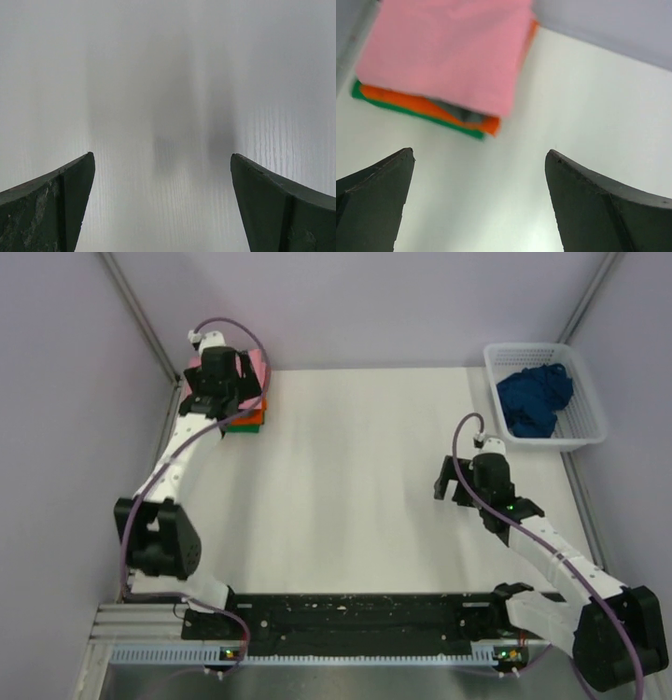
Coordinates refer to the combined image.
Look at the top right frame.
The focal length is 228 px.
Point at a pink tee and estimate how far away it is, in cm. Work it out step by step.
Position in the image: (444, 52)
Edge pixels: (374, 23), (520, 60)
Size in the image = √((520 − 374)² + (60 − 23)²) = 151 px
Actual size ≈ 22.5 cm
Depth = focal length × actual size / size in the image = 228 × 22.5 / 151 = 34.0 cm
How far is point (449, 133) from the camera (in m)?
0.383
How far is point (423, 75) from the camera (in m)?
0.324
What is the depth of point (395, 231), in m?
0.121
